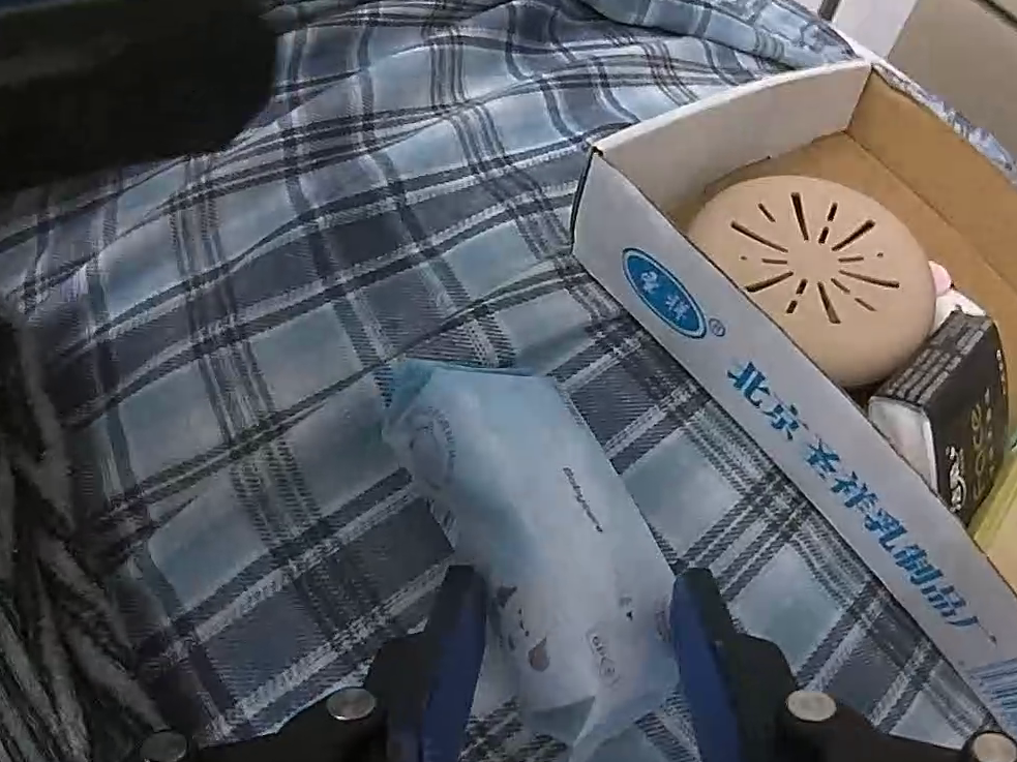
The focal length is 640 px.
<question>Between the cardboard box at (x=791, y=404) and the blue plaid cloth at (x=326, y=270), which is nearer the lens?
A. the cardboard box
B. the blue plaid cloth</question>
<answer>A.</answer>
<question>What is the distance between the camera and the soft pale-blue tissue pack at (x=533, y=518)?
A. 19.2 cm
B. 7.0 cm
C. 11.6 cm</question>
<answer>C.</answer>
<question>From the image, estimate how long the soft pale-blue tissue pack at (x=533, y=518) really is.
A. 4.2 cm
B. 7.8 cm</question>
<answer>B.</answer>
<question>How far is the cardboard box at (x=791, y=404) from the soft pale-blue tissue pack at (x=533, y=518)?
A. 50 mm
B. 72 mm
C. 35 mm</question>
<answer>B.</answer>
